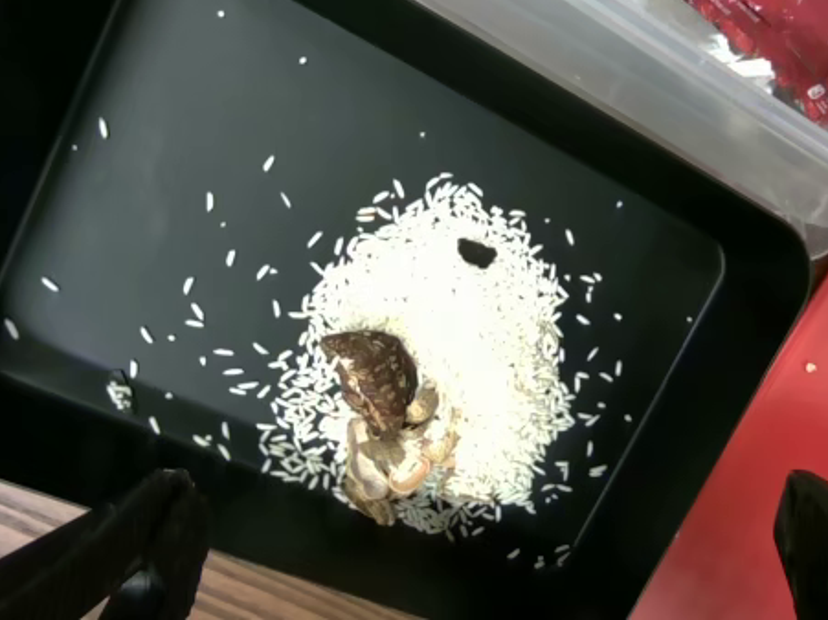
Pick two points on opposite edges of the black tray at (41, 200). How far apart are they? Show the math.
Physical span ≈ 19.3 cm
Opposite edges: (253, 560), (432, 15)
Span in pixels = √((432 - 253)² + (560 - 15)²) = 574 px
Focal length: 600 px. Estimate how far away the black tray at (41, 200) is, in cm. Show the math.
Distance from the camera = focal length · physical span / span in pixels = 600 · 19.3 / 574 = 20.2 cm
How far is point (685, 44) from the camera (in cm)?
13.1
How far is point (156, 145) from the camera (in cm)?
20.4
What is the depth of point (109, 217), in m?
0.205
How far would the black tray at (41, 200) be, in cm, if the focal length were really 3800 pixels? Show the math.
Distance from the camera = focal length · physical span / span in pixels = 3800 · 19.3 / 574 = 127.8 cm
